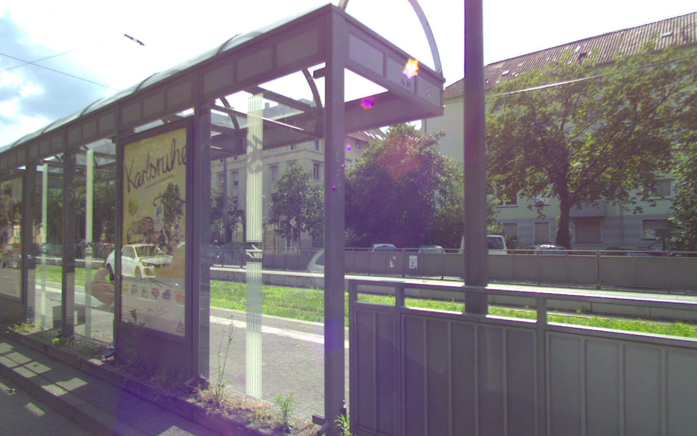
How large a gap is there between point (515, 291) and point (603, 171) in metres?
16.3

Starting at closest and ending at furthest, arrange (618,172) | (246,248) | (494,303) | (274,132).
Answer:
(246,248), (274,132), (494,303), (618,172)

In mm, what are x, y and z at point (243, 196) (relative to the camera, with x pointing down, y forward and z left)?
(-143, 3080, 739)

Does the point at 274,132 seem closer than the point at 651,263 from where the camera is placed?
Yes

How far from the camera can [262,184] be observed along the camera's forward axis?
305cm

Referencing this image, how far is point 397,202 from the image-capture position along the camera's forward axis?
27.8 metres

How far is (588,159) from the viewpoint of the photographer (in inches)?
966

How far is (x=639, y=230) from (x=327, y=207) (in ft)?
122

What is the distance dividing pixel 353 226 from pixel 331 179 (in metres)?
29.6

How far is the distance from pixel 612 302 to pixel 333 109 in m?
9.23

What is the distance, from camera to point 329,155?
2.68 meters

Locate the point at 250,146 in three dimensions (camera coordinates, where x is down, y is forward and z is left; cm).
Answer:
(-49, 312, 70)

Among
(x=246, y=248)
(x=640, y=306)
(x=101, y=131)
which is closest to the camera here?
(x=246, y=248)

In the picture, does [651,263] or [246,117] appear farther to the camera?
[651,263]

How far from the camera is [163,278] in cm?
1767

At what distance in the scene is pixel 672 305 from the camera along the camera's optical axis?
909 cm

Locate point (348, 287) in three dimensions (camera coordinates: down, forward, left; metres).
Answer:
(2.07, 13.65, 0.02)

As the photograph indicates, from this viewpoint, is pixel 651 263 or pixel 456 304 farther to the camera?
pixel 651 263

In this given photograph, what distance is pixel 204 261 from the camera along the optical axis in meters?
3.46

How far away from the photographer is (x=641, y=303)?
9.39 metres

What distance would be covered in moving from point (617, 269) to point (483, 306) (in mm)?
4197

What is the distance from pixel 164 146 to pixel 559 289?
32.9 ft

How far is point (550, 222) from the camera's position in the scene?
3688 cm
